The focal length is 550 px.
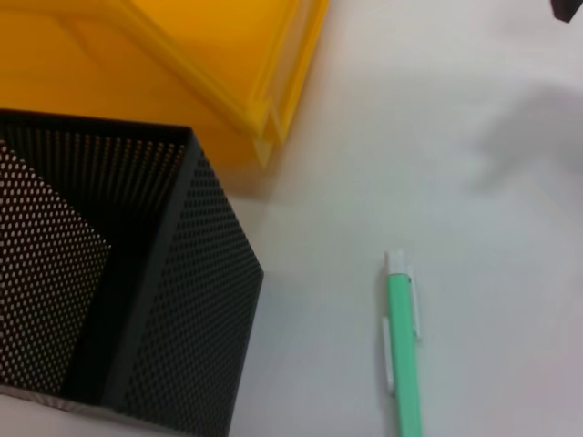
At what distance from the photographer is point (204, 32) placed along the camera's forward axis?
0.31m

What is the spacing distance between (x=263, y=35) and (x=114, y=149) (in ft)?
0.54

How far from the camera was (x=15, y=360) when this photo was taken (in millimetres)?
197

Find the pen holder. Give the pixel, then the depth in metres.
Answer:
(138,301), 0.129 metres

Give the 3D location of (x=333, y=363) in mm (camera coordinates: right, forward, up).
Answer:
(19, 223, -57)

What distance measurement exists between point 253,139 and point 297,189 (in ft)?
0.18

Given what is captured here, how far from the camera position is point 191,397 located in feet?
0.56

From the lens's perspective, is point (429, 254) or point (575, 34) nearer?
point (429, 254)

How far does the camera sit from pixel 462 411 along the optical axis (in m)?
0.21

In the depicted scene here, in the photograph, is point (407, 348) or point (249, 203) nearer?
point (407, 348)

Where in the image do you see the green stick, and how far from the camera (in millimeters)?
[401,356], 208 millimeters

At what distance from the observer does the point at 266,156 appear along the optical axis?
236mm

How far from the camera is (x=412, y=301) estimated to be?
220mm

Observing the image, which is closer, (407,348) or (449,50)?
(407,348)

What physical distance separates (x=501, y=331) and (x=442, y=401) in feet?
0.12

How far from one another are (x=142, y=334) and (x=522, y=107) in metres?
0.21

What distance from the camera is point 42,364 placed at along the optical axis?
0.21 meters

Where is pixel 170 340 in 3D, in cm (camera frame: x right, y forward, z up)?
(-3.1, 15.0, -3.2)

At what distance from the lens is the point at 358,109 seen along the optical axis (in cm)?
27.7
